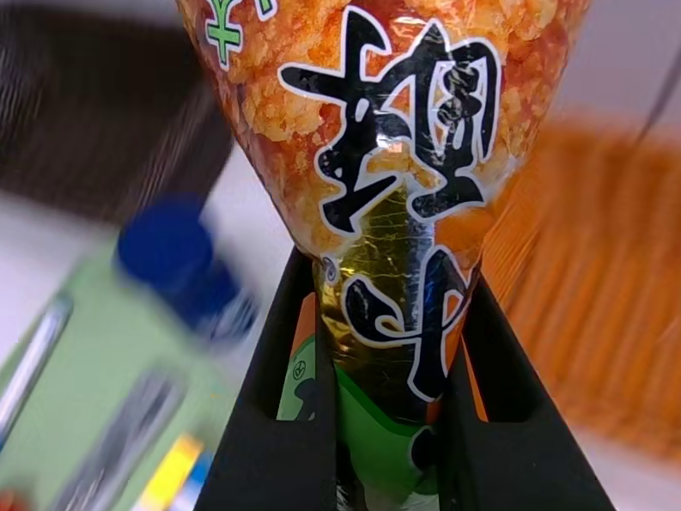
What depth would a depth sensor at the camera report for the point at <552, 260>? 41.4cm
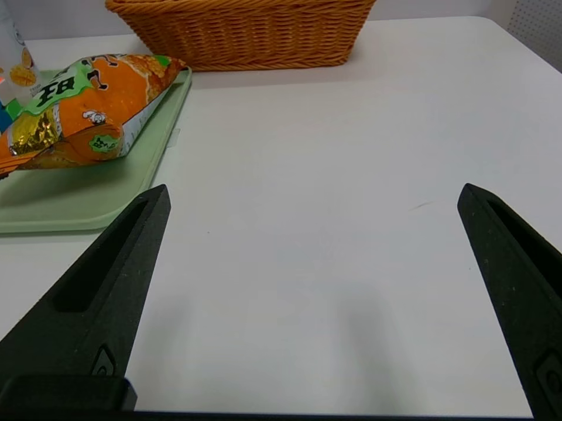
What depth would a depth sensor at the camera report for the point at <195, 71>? 45.5cm
